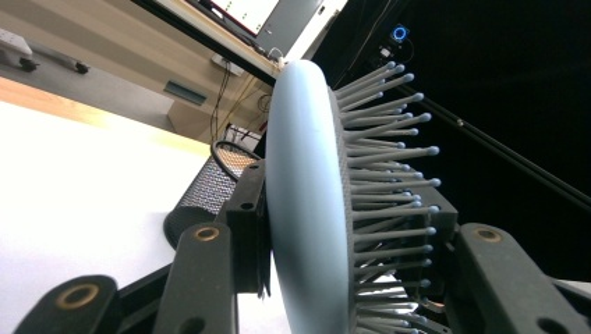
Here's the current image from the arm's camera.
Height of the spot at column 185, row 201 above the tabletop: 4cm.
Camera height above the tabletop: 20cm.
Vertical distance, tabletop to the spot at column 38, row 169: 0cm.
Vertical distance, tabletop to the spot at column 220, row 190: 8cm.
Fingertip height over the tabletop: 17cm.
